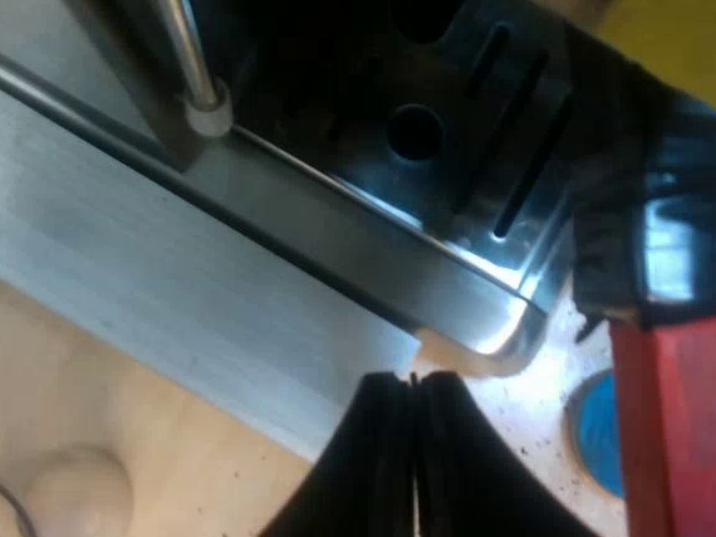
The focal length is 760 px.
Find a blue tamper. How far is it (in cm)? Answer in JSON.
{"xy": [596, 430], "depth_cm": 28.2}
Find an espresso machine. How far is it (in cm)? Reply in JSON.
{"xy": [222, 273], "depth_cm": 24.2}
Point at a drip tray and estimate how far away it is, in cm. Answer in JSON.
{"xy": [474, 161], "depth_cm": 25.0}
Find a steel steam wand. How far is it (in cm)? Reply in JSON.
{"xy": [179, 34], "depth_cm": 16.8}
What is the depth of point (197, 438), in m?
0.28
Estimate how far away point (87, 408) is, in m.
0.28
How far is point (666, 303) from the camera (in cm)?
12.4
